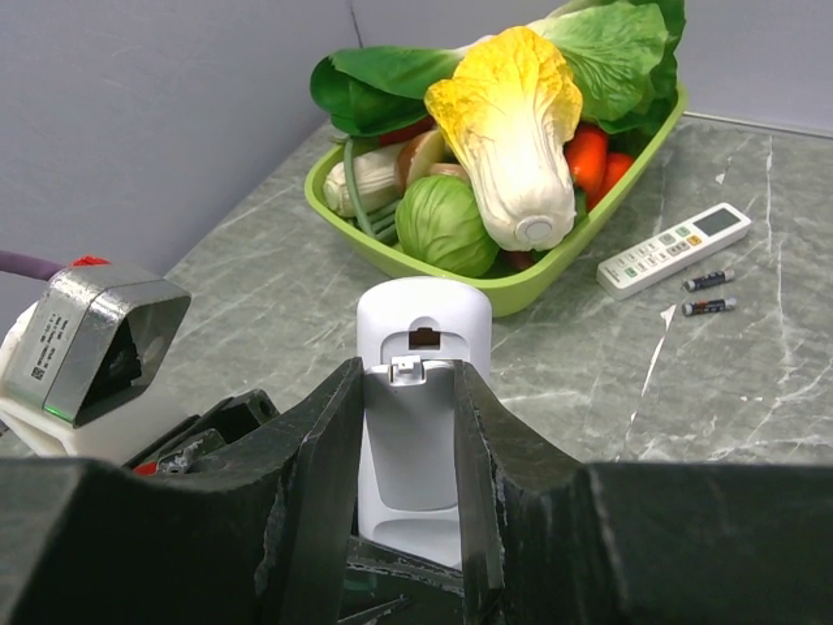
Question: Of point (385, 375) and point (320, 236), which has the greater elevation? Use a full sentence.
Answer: The one that's higher is point (385, 375).

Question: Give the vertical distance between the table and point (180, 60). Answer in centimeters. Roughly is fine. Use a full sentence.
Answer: Relative to the table, the height of point (180, 60) is 16 cm.

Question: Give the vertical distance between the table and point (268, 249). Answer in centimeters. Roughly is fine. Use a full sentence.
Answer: Point (268, 249) is 0 cm above the table.

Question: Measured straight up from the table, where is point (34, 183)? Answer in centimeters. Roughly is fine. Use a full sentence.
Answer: Point (34, 183) is 14 cm above the table.

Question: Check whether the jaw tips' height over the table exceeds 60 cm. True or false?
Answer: false

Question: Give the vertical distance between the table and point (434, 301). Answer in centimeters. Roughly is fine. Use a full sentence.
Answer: Measured up from the table, point (434, 301) is at 25 cm.

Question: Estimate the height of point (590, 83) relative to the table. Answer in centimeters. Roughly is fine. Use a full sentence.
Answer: Relative to the table, the height of point (590, 83) is 12 cm.

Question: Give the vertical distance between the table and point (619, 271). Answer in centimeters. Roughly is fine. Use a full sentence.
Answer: Measured up from the table, point (619, 271) is at 2 cm.

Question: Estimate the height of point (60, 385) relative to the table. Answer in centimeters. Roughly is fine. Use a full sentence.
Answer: Point (60, 385) is 28 cm above the table.

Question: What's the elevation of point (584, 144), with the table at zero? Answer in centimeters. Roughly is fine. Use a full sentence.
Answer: Measured up from the table, point (584, 144) is at 8 cm.

